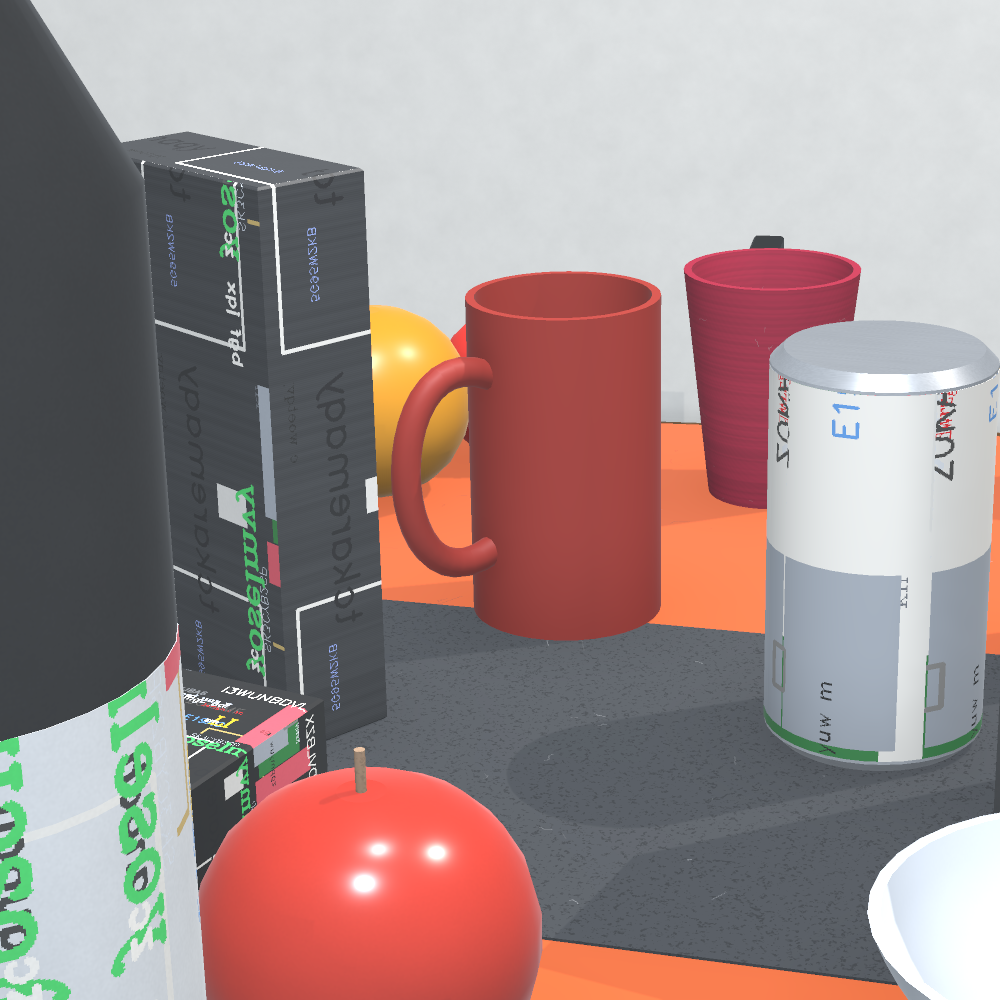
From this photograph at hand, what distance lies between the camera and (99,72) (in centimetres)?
409.6

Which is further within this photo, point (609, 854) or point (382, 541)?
point (382, 541)

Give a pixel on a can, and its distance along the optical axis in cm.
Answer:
(878, 541), 65.4 cm

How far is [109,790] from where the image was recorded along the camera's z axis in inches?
14.61

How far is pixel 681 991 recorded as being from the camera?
1.876 ft

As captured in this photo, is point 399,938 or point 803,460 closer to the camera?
point 399,938

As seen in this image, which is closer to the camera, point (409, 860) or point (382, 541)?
point (409, 860)

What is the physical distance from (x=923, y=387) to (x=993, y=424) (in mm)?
33

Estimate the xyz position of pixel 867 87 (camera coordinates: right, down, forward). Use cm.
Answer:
(61.5, -69.0, 386.3)

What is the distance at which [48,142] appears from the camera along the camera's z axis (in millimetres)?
344

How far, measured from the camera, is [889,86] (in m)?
3.855

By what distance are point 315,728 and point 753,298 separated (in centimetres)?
32.9

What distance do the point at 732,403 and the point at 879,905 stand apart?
0.371 meters

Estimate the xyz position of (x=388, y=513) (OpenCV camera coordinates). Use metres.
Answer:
(-0.044, 0.005, 0.907)

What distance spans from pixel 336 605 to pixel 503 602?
3.93 inches

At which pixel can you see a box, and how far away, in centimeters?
(268, 417), 66.6 centimeters

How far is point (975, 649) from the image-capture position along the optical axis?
0.679 metres

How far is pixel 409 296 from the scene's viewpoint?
4.131 metres

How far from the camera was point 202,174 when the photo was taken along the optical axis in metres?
0.663
